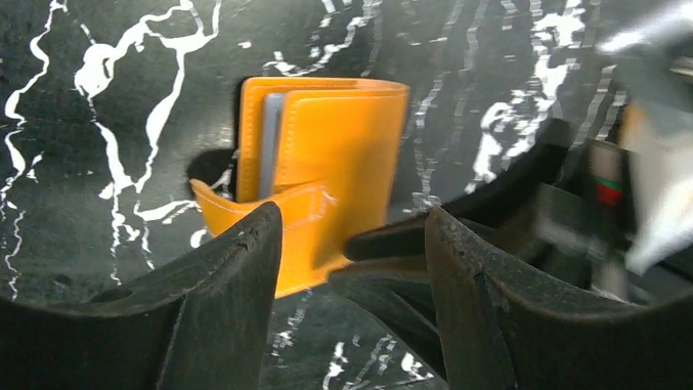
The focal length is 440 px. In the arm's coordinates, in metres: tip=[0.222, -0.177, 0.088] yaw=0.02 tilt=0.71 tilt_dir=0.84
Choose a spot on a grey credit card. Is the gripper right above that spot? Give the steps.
Grey credit card: pixel (274, 100)
Where the gripper would land: (292, 161)
Error right in the picture: about -0.002 m
Error up in the picture: about 0.024 m
Picture right, in the arm's axes = (cos(yaw), sin(yaw)) = (cos(0.02), sin(0.02)) = (1.000, 0.020)
Picture up, in the arm's axes = (-sin(yaw), cos(yaw)) = (-0.020, 1.000)
Move = error right * picture right + error up * picture up = -0.002 * (1.000, 0.020) + 0.024 * (-0.020, 1.000) = (-0.002, 0.024) m
New position = tip + move = (0.222, -0.177) + (-0.002, 0.024) = (0.220, -0.153) m
Distance to move = sqrt((-0.002)^2 + 0.024^2) = 0.024 m
Lined up (within 0.02 m)? 0.024 >= 0.02, so no
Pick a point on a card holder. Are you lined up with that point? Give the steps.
Card holder: pixel (343, 113)
Where the gripper would land: (292, 161)
Error right in the picture: about 0.025 m
Error up in the picture: about 0.017 m
Picture right, in the arm's axes = (cos(yaw), sin(yaw)) = (cos(0.02), sin(0.02)) = (1.000, 0.020)
Picture up, in the arm's axes = (-sin(yaw), cos(yaw)) = (-0.020, 1.000)
Move = error right * picture right + error up * picture up = 0.025 * (1.000, 0.020) + 0.017 * (-0.020, 1.000) = (0.025, 0.018) m
New position = tip + move = (0.222, -0.177) + (0.025, 0.018) = (0.247, -0.159) m
Distance to move = sqrt(0.025^2 + 0.018^2) = 0.031 m
Lined up (within 0.02 m)? 0.031 >= 0.02, so no
